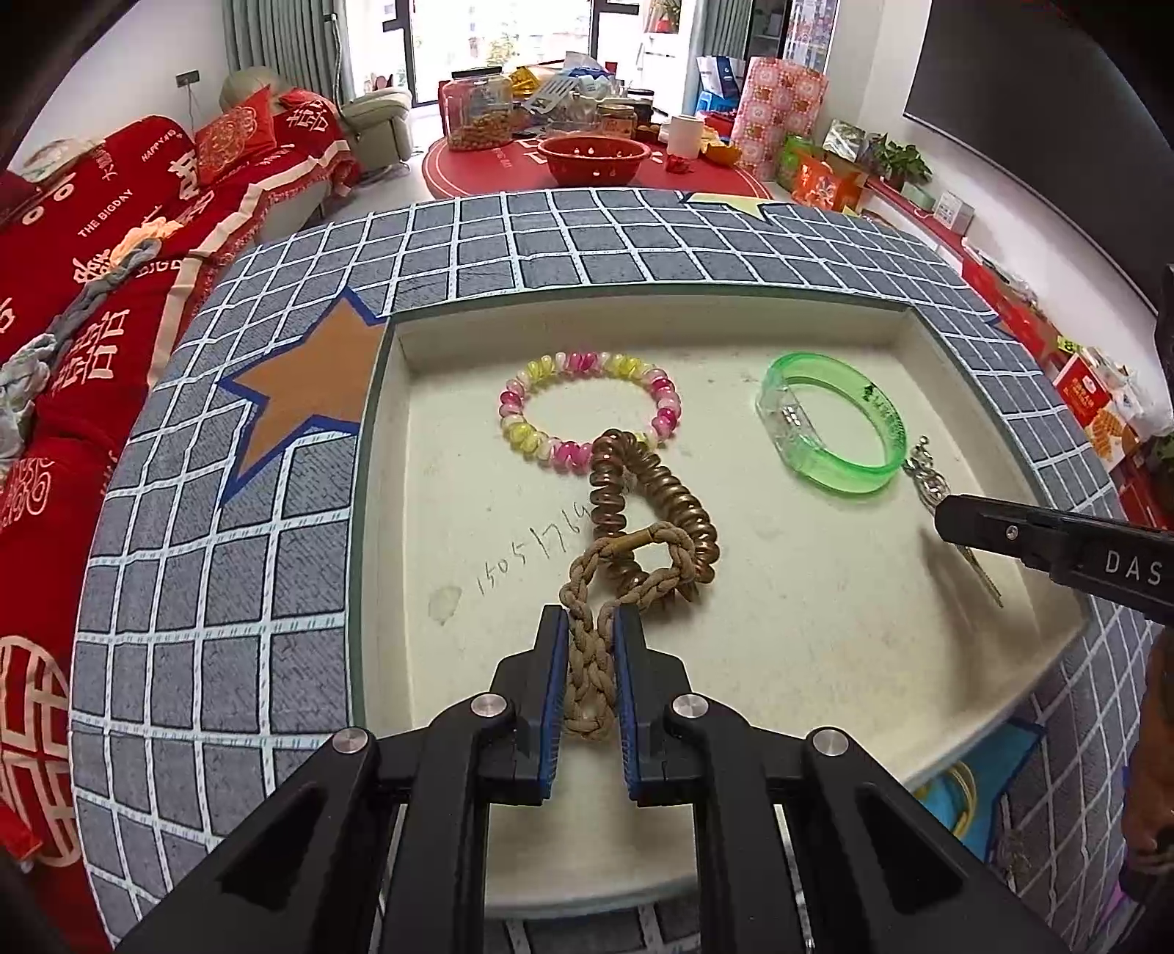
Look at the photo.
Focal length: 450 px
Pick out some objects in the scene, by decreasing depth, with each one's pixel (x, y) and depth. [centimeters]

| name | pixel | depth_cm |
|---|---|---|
| white cup | [684, 140] | 73.6 |
| red plastic basket | [572, 160] | 52.8 |
| colorful beaded bracelet | [547, 449] | 16.9 |
| green plastic wristband | [792, 431] | 16.6 |
| brown coiled hair tie | [615, 452] | 15.6 |
| white shallow box | [821, 607] | 14.4 |

